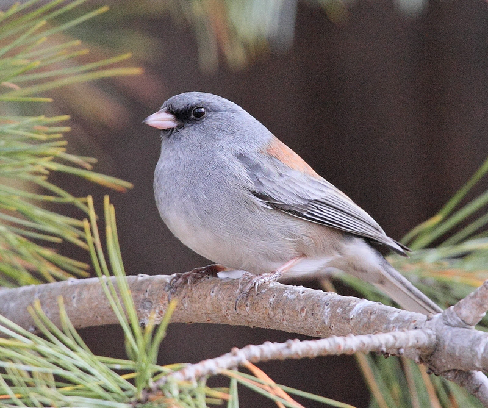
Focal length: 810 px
the bird @ [261, 202] how wide
[mm] Roughly is fine. Spell it out. Fifty-five millimetres.
Find the depth of the bird @ [261, 202]. [mm] Roughly is fine. Spell it out. Two hundred ninety-three millimetres.
